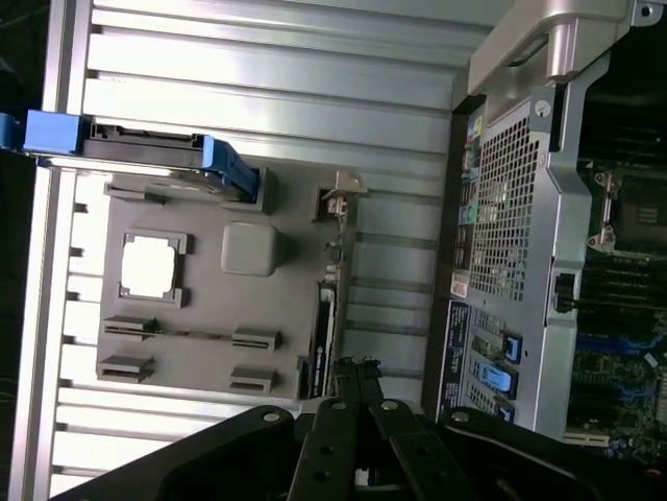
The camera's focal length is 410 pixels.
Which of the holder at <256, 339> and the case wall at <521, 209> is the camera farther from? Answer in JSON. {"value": "holder"}
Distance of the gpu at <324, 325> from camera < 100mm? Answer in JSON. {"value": false}
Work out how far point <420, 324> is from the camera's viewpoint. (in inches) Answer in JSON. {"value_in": 14.7}
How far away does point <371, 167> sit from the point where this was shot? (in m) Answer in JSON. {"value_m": 0.368}
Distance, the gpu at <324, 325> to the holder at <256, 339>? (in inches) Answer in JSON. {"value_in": 3.1}
